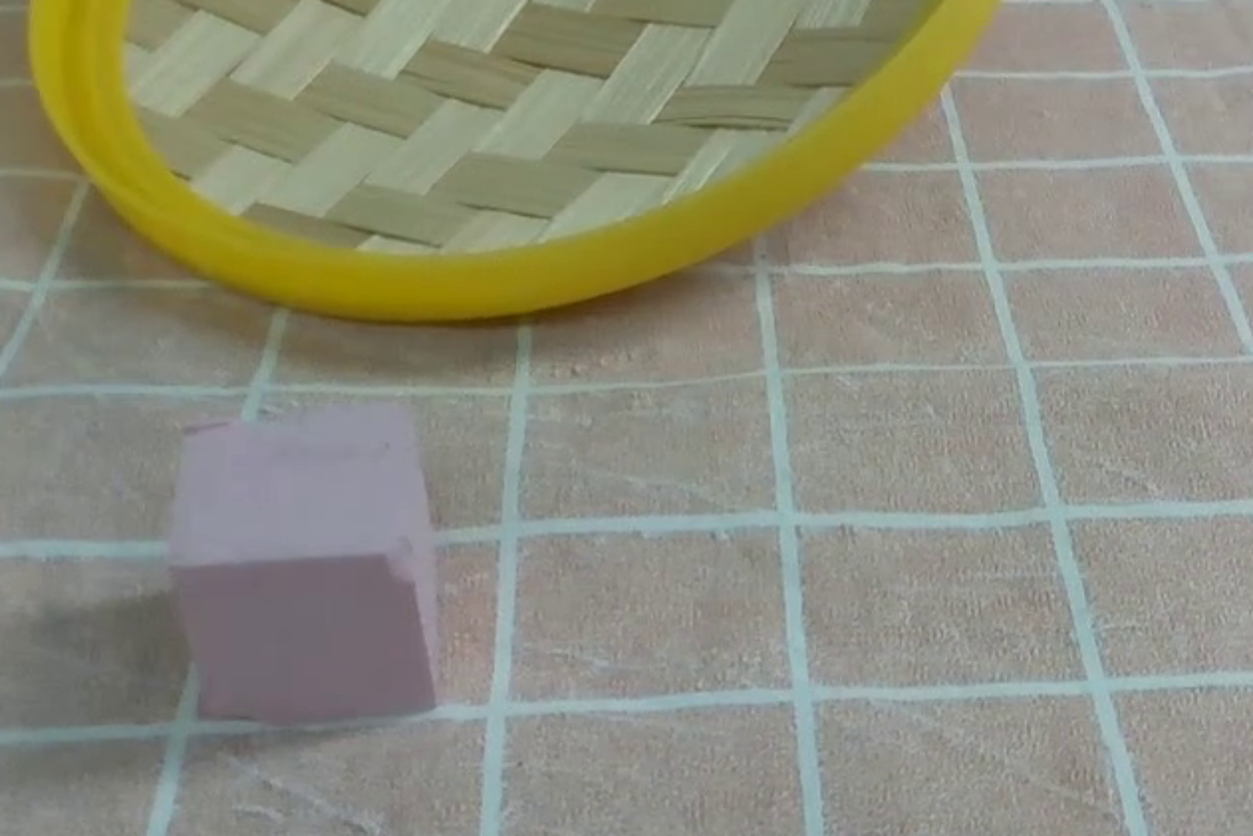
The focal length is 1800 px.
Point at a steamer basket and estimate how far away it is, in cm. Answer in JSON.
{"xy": [483, 26], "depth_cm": 41.3}
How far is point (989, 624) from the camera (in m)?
0.297
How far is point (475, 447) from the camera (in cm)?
32.9
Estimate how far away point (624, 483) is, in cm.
32.1
